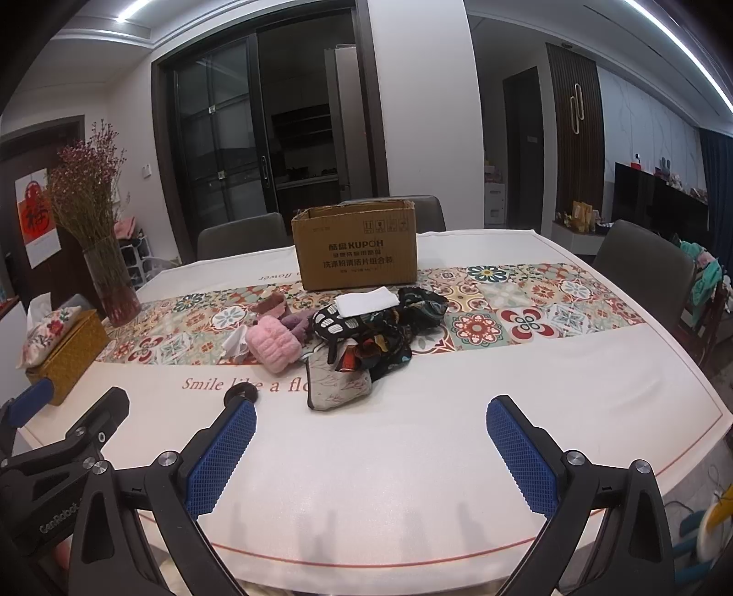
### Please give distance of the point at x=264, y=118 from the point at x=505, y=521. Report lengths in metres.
About 2.026 m, straight-line.

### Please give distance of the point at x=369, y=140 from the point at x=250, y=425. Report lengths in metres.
About 1.716 m, straight-line.

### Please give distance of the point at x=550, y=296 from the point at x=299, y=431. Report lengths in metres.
About 0.497 m, straight-line.

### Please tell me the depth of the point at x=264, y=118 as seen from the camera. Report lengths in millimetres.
The camera is 1374 mm from the point at x=264, y=118.

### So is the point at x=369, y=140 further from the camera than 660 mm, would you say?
yes

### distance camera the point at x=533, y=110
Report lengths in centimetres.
It's about 220.5 cm away.

